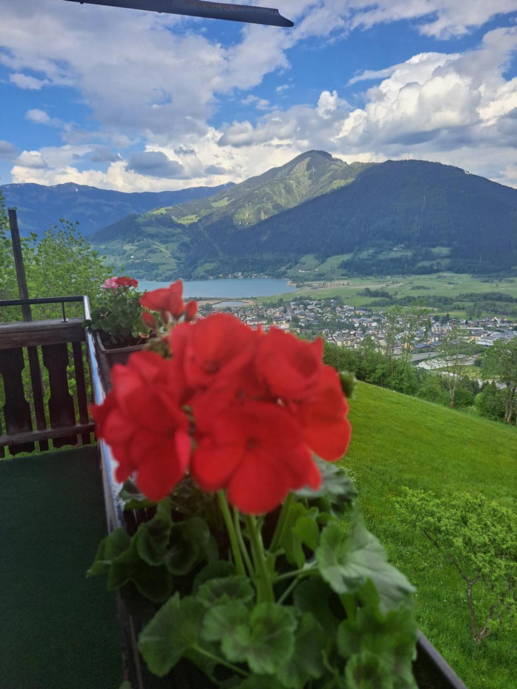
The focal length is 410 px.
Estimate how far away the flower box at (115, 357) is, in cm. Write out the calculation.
Opposite edges: (105, 334), (105, 392)
Physical span ≈ 20.2 cm
Apparent span = 392 - 334 = 58 px
Distance = focal length · physical span / apparent span = 410 · 20.2 / 58 = 142.8 cm
